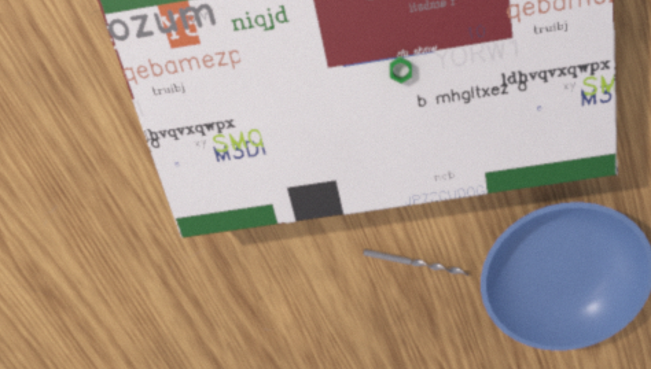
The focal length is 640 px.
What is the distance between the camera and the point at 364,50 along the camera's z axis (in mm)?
276

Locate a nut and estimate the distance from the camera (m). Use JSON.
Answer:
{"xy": [404, 77], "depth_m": 0.275}

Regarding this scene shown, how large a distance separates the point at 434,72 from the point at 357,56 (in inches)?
1.34

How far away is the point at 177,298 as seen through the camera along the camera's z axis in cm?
38.8

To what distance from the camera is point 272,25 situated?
0.909 feet

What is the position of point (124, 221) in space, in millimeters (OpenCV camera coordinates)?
(-110, 21, 371)

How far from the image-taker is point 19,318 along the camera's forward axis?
0.407 metres

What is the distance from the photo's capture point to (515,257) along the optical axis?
13.66 inches

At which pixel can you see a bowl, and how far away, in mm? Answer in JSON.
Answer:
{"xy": [567, 276], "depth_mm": 349}

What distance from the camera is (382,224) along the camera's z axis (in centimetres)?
35.4

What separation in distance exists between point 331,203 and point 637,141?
16.3cm

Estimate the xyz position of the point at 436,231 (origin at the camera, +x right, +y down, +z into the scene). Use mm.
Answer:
(62, 26, 351)

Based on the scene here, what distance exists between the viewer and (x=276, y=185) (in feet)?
1.006

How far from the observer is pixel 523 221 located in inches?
12.50

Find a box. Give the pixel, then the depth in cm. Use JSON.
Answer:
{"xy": [319, 19], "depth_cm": 27.4}
